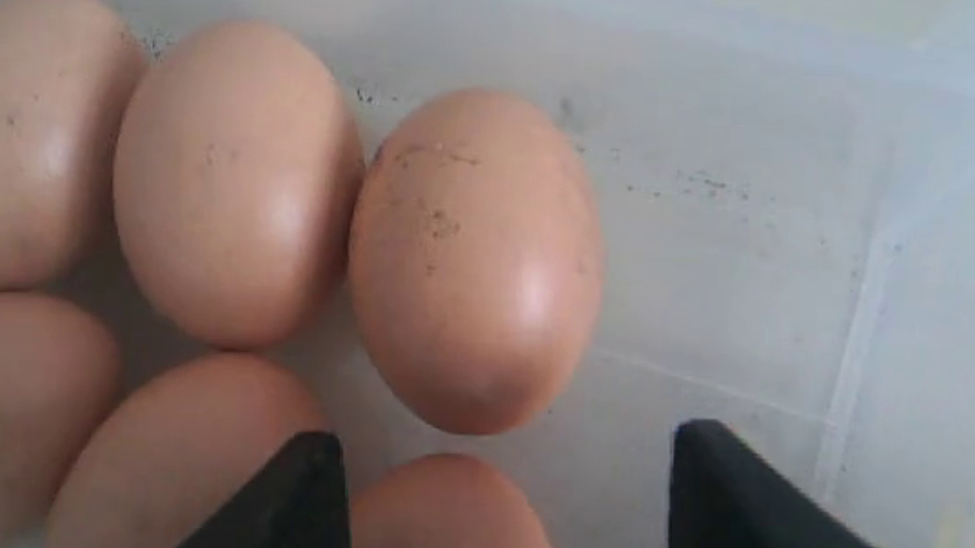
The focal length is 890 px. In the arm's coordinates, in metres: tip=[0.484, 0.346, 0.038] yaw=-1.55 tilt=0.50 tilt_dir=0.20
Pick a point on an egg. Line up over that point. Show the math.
Egg: at (240, 156)
Going straight down, the gripper lands at: (514, 476)
Offset right in the image ≈ -0.042 m
Offset up in the image ≈ 0.048 m
Image right, in the arm's axes = (cos(yaw), sin(yaw)) = (cos(-1.55), sin(-1.55)) = (0.021, -1.000)
Image up, in the arm's axes = (-sin(yaw), cos(yaw)) = (1.000, 0.021)
Move = offset right × image right + offset up × image up = -0.042 × (0.021, -1.000) + 0.048 × (1.000, 0.021) = (0.047, 0.043) m
Target = tip + move = (0.484, 0.346) + (0.047, 0.043) = (0.531, 0.389) m
Distance to move = √(0.047² + 0.043²) = 0.064 m
Already lined up (within 0.02 m)? 0.064 ≥ 0.02, so no
